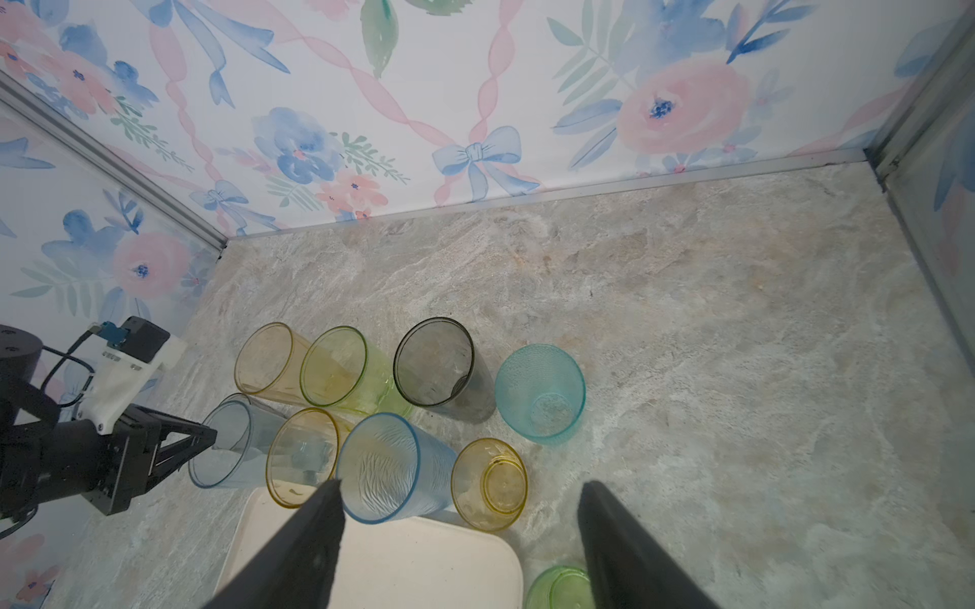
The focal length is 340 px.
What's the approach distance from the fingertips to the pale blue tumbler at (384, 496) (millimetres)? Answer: Estimated 169 millimetres.
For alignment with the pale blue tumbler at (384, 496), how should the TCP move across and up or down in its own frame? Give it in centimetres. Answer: It's 8.6 centimetres to the left and 23.2 centimetres down.
